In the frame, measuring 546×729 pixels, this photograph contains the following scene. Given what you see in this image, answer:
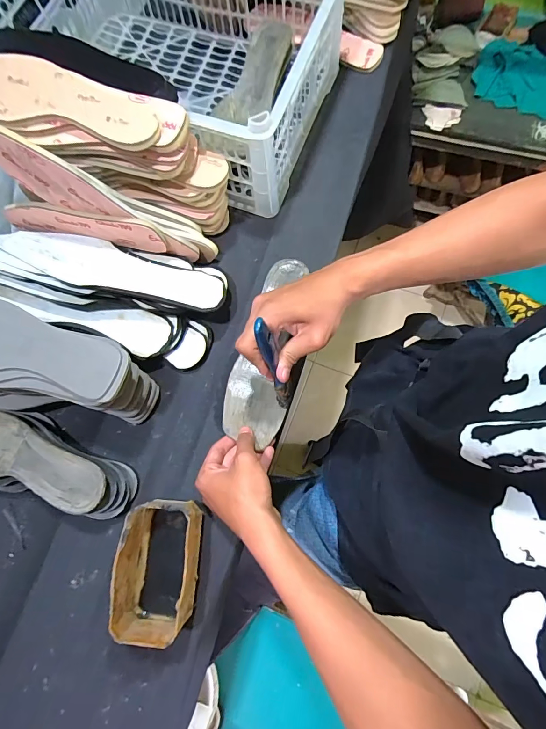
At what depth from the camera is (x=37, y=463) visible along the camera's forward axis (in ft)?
1.36

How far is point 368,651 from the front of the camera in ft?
0.89

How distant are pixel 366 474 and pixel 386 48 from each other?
0.66 m

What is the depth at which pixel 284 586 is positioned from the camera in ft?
1.03

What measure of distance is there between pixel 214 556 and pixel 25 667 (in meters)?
0.23

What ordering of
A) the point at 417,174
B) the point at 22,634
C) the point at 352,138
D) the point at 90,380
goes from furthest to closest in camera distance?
the point at 417,174
the point at 352,138
the point at 22,634
the point at 90,380

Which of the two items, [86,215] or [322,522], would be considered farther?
[322,522]

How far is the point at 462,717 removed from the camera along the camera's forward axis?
24.6 centimetres

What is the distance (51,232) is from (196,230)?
0.629 ft

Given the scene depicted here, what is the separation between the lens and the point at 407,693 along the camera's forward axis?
252 millimetres

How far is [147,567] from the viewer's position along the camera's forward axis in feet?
1.39

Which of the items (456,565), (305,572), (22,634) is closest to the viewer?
(456,565)

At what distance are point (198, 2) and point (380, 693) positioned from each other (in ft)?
2.94

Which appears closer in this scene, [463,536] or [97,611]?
[463,536]

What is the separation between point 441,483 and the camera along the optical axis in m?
0.29

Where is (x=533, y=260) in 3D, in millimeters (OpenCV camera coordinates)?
(252, -100, 352)

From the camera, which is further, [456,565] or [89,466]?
[89,466]

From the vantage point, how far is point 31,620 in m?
0.42

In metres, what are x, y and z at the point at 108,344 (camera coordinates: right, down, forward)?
(-0.171, -0.021, 0.378)

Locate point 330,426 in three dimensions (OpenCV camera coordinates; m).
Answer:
(0.201, 0.215, 1.277)

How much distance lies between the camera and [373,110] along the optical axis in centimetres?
58.5

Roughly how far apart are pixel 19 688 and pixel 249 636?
34.7 centimetres

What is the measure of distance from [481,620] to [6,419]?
1.697 ft
